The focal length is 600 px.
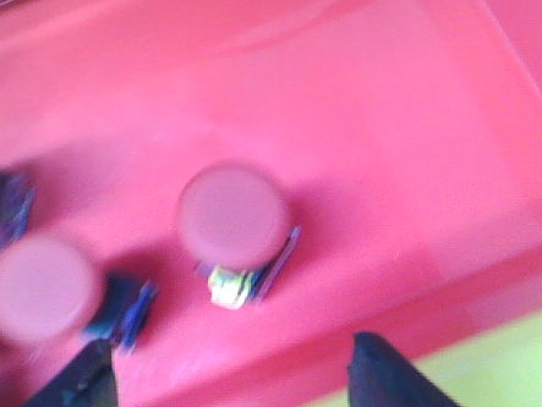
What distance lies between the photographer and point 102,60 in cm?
30.0

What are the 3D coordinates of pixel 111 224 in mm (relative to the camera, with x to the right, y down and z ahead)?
(-74, 10, 275)

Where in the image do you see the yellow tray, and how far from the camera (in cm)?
(541, 379), 25.4 cm

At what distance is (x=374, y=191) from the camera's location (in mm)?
277

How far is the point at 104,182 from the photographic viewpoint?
0.923 ft

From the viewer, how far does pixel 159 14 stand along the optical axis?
30.7 cm

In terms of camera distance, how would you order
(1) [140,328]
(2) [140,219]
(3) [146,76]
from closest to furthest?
(1) [140,328]
(2) [140,219]
(3) [146,76]

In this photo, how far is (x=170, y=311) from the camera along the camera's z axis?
26.4 centimetres

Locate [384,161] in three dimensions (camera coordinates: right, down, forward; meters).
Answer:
(0.052, -0.019, 0.281)

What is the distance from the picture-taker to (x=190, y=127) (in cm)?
28.9

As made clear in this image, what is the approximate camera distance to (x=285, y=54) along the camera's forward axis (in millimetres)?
298

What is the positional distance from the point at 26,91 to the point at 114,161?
6.1 cm

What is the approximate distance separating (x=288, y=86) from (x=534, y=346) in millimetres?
157

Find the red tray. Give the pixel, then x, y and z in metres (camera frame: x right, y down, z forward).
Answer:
[417,147], at (0.067, -0.026, 0.283)

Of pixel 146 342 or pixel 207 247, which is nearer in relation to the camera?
pixel 207 247

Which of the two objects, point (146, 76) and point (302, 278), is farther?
point (146, 76)

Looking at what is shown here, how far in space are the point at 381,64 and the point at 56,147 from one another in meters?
0.161

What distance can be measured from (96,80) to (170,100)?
0.040m

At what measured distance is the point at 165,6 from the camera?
0.308 meters
